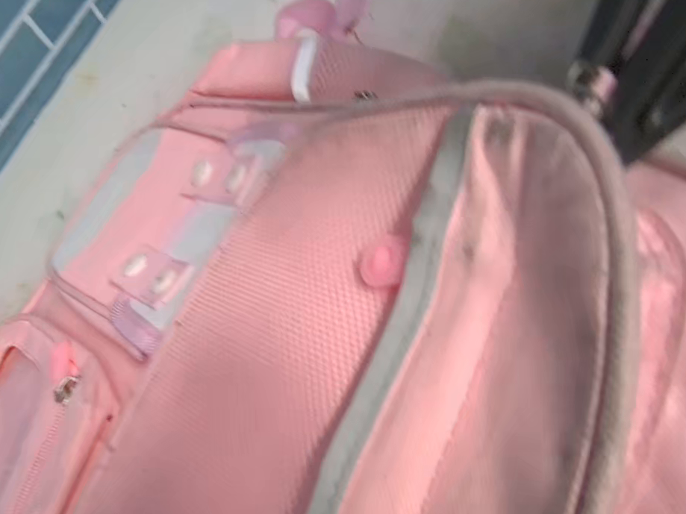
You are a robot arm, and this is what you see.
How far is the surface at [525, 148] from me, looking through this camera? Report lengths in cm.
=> around 12.6 cm
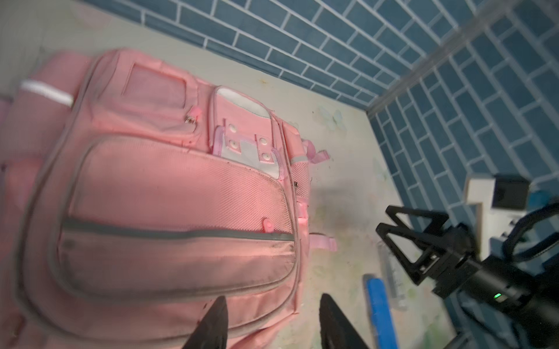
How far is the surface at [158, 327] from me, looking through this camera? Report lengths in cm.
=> around 14.8 cm
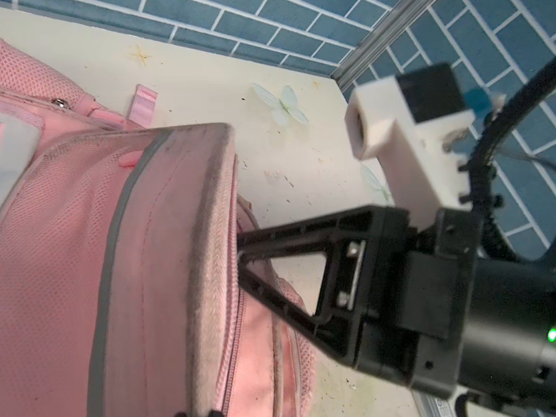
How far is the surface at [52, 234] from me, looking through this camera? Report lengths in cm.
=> around 16.6 cm
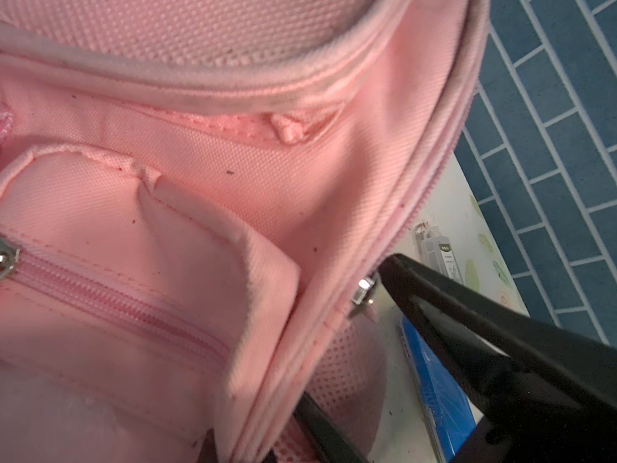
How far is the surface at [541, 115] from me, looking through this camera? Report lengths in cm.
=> around 57.5 cm
